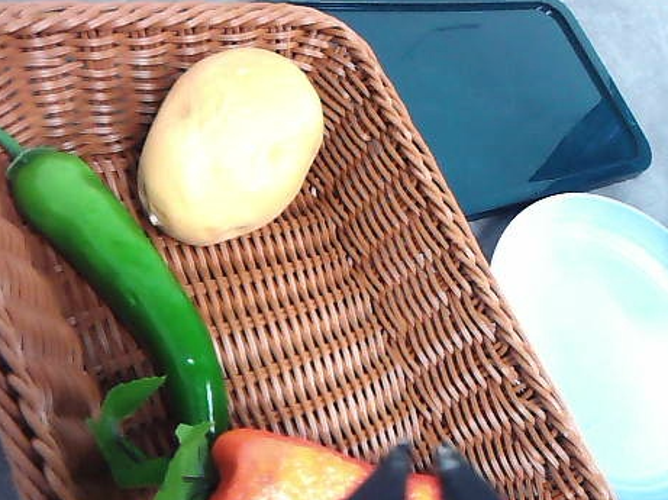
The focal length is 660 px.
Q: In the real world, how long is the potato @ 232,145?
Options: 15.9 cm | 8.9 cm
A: 8.9 cm
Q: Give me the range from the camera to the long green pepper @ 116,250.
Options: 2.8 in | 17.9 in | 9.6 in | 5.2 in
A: 9.6 in
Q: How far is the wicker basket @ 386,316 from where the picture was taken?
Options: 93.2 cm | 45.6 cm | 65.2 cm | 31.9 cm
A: 31.9 cm
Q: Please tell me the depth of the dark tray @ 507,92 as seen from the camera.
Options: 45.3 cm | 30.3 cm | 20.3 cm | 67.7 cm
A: 45.3 cm
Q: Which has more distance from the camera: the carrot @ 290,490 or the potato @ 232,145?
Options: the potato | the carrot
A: the potato
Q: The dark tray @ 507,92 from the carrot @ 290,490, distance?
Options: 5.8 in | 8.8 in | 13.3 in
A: 13.3 in
